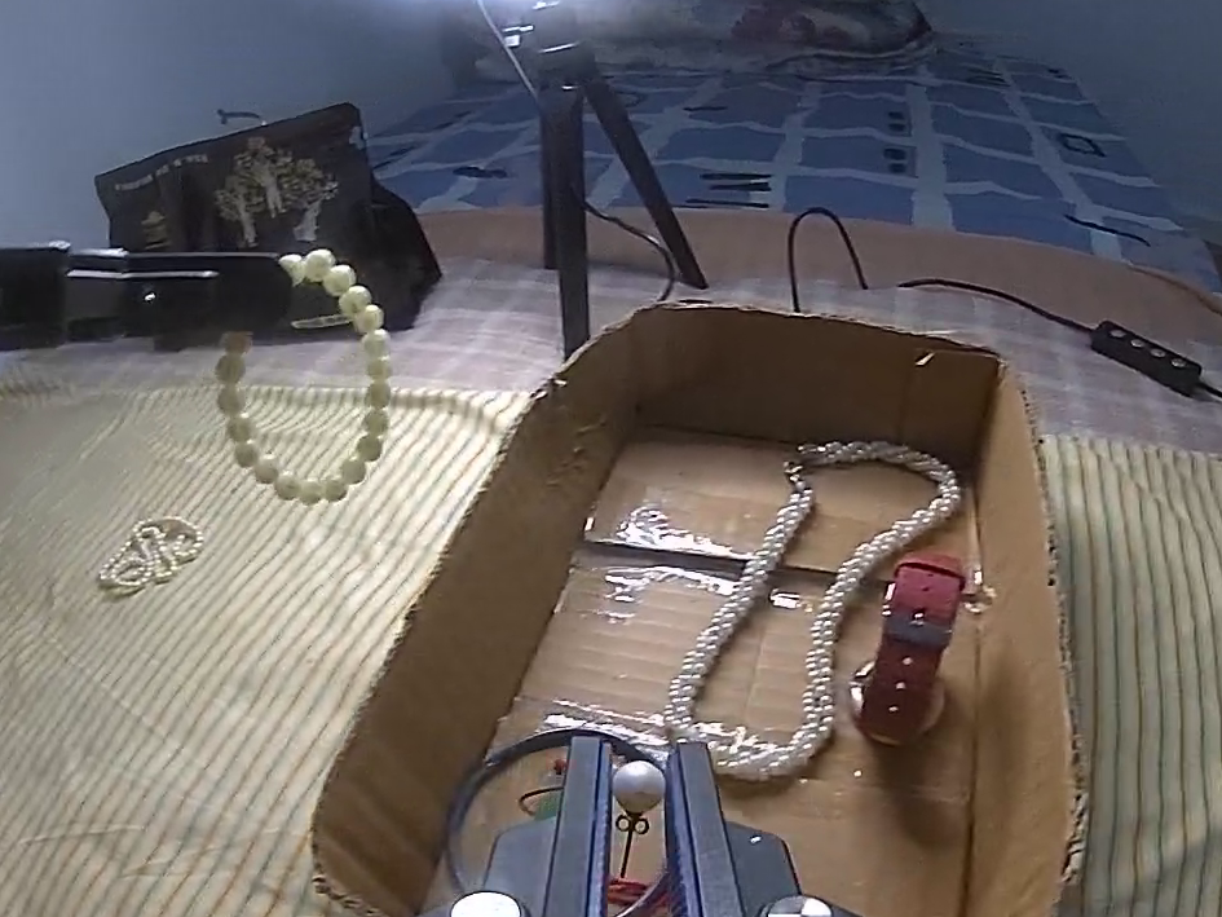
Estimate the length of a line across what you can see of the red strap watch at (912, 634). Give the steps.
Physical size ≈ 5.7 cm
Opposite edges: (881, 746), (934, 556)
Size in pixels = √((934 - 881)² + (746 - 556)²) = 197 px
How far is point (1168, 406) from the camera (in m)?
0.36
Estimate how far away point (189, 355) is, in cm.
50.7
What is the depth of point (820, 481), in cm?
32.7
